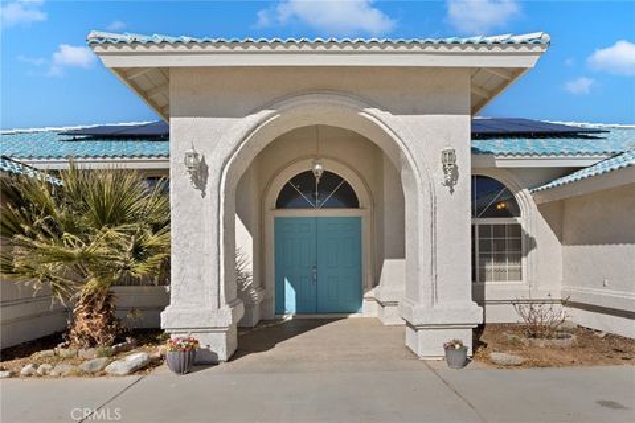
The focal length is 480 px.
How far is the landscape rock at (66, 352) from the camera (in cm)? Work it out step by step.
Edge pixels: (56, 352), (77, 353)
Real span ≈ 33.0 cm
Span in pixels = sqrt((77 - 56)^2 + (353 - 352)^2) = 21 px
Depth = focal length * real span / span in pixels = 480 * 33.0 / 21 = 754.3 cm
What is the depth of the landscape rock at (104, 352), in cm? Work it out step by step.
Edge pixels: (96, 351), (114, 351)
Real span ≈ 29.8 cm
Span in pixels = 114 - 96 = 18 px
Depth = focal length * real span / span in pixels = 480 * 29.8 / 18 = 794.7 cm
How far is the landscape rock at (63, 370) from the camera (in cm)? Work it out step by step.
Edge pixels: (51, 370), (73, 370)
Real span ≈ 33.1 cm
Span in pixels = 73 - 51 = 22 px
Depth = focal length * real span / span in pixels = 480 * 33.1 / 22 = 722.2 cm
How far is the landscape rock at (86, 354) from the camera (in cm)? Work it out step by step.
Edge pixels: (77, 354), (96, 352)
Real span ≈ 30.9 cm
Span in pixels = sqrt((96 - 77)^2 + (354 - 352)^2) = 19 px
Depth = focal length * real span / span in pixels = 480 * 30.9 / 19 = 780.6 cm
